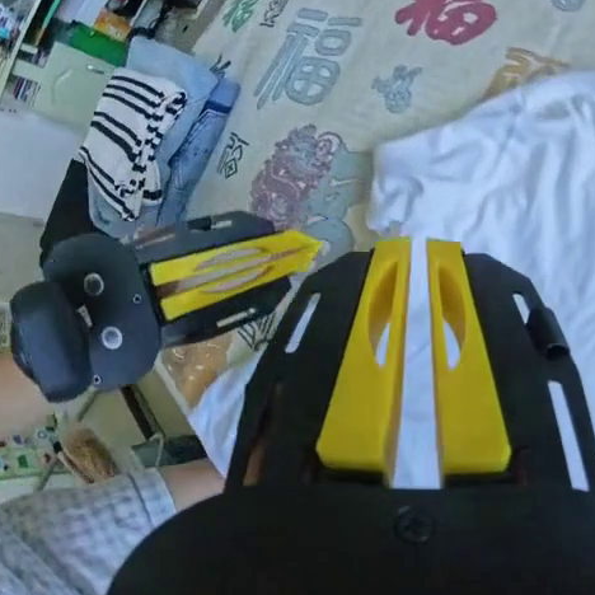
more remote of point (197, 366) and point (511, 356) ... point (197, 366)
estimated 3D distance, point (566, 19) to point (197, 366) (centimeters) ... 56.7
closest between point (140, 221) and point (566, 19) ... point (566, 19)
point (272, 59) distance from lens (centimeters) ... 41.2
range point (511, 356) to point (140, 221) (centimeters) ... 49.3
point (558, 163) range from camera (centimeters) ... 19.2
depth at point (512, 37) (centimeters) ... 21.1
